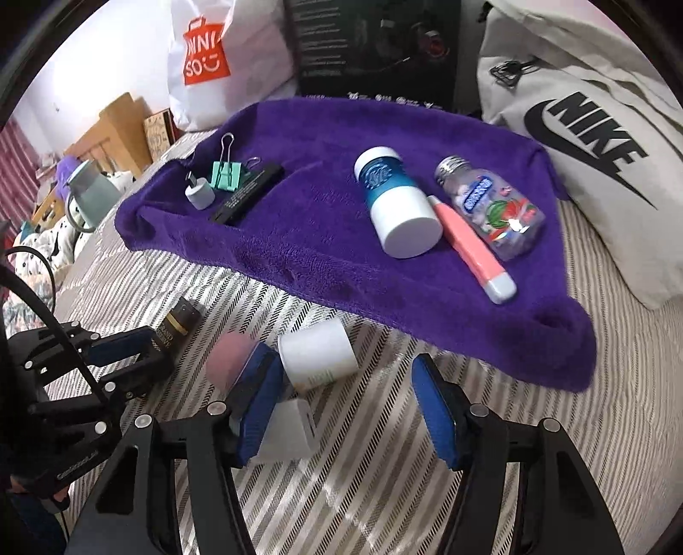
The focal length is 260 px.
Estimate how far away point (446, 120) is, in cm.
20.1
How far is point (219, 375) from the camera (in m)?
0.117
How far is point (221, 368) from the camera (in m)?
0.118
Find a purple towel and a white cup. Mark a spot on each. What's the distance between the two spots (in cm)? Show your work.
Purple towel: pixel (320, 222), depth ~ 17.8 cm
White cup: pixel (318, 354), depth ~ 10.8 cm
Difference in the image plane ~ 7.5 cm
Depth difference = 17.8 - 10.8 = 7.0 cm
Straight-line distance = sqrt(difference in the image plane**2 + depth difference**2) = sqrt(7.5**2 + 7.0**2) = 10.3 cm
